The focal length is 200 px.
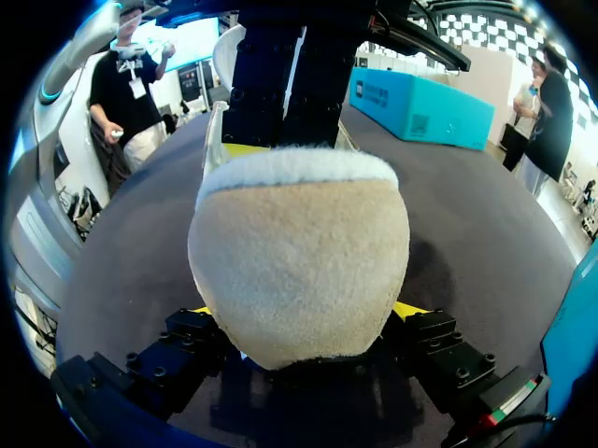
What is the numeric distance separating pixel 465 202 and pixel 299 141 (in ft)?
0.837

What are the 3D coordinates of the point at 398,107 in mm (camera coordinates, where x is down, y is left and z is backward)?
(-244, -172, -311)

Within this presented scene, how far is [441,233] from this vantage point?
17.2 cm

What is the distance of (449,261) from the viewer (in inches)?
5.85

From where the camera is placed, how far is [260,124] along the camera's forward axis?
0.066 meters

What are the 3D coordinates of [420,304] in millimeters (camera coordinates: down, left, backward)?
(57, -83, -126)

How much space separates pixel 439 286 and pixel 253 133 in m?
0.168

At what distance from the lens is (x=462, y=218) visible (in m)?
0.186

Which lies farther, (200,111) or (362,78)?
(200,111)

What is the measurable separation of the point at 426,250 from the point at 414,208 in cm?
5.9

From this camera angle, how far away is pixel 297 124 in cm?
6.7

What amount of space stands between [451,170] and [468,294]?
0.237 m

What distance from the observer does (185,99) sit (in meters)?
3.047

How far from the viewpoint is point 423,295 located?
0.130 metres

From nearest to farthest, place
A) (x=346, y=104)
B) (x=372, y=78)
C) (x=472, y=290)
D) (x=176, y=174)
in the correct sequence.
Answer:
(x=472, y=290)
(x=176, y=174)
(x=372, y=78)
(x=346, y=104)

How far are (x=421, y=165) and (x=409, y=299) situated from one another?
0.231m

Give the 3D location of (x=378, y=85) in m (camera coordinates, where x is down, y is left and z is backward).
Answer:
(-0.338, -0.156, -0.350)

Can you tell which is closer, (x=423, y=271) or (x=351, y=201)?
(x=351, y=201)

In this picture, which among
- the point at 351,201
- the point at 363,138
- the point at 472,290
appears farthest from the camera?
the point at 363,138

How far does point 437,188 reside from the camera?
228 mm

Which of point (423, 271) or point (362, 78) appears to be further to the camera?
point (362, 78)

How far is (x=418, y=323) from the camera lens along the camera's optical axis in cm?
6.5

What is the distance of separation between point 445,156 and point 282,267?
0.401 m
